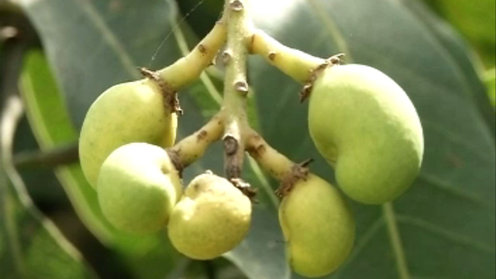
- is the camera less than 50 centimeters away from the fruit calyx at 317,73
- yes
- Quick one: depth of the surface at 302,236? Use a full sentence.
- The distance from the camera to the surface at 302,236 is 27.2 centimeters.
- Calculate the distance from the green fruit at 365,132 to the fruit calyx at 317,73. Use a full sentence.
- The distance from the green fruit at 365,132 to the fruit calyx at 317,73 is 1.8 centimeters.
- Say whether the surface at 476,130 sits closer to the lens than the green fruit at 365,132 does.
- no
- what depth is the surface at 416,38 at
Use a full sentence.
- The surface at 416,38 has a depth from the camera of 37.8 centimeters.
